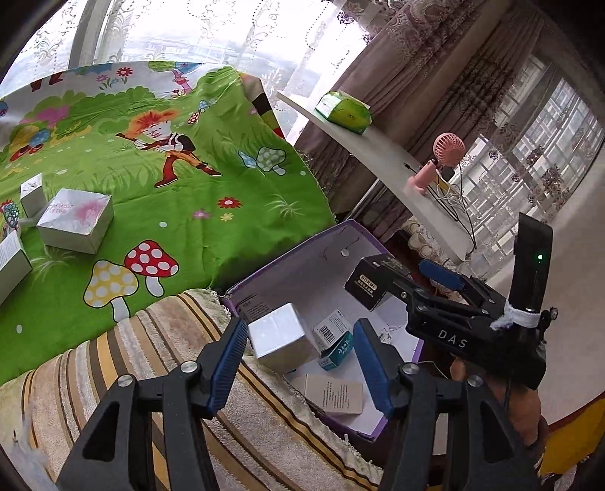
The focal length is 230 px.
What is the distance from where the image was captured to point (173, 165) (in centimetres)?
31.9

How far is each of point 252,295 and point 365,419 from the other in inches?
9.53

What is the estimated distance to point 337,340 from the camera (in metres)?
0.349

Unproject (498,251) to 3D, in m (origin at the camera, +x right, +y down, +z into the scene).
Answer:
(1.425, -0.067, 1.205)

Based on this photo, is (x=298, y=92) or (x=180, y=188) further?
(x=298, y=92)

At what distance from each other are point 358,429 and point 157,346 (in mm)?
271

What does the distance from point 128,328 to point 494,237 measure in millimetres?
1917

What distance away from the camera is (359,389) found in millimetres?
295

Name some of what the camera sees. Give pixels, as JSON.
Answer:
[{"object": "silver carton", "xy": [280, 336]}]

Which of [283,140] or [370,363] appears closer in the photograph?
[370,363]

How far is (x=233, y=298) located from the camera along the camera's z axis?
245mm

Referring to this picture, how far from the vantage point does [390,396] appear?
65 millimetres

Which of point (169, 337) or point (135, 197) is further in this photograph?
point (135, 197)

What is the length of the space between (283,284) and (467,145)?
132.2cm

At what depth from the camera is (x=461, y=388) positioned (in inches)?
2.38

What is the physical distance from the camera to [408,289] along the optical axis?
163 mm

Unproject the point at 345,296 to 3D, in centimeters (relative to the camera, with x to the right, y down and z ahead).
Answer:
(9.6, 7.3, 46.6)

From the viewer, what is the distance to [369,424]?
9.71 inches
